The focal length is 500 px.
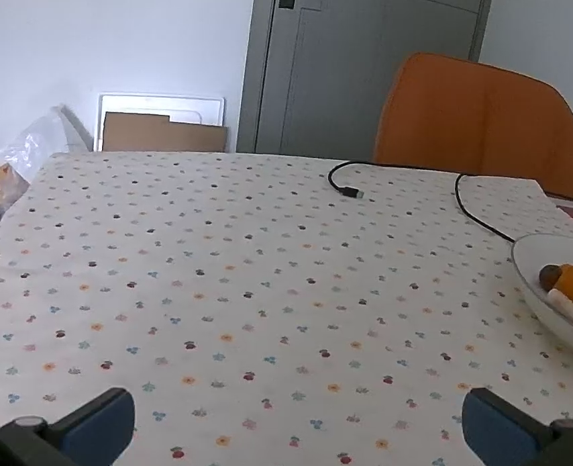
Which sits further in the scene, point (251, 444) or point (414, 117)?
point (414, 117)

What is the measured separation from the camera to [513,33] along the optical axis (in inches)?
61.28

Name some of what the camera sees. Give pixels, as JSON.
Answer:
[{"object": "black cable", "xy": [463, 211]}]

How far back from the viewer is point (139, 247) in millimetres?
413

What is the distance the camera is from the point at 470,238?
0.512 meters

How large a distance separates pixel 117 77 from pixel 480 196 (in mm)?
1454

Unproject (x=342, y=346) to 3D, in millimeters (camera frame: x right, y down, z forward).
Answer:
(38, 77, 331)

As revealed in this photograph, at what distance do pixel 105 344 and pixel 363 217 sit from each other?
12.10 inches

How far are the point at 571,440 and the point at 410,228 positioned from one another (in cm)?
44.4

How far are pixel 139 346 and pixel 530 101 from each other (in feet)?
2.897

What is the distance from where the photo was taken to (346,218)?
20.06 inches

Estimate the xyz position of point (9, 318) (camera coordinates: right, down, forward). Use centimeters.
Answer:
(-19.3, 5.6, 30.7)

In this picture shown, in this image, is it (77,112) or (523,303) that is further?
(77,112)

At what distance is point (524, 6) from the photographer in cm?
148.1

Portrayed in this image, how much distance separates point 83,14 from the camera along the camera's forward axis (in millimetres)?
1550

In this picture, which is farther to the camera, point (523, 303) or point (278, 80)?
point (278, 80)

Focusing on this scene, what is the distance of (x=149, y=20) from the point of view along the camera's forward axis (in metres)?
1.603

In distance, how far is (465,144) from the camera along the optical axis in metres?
0.876
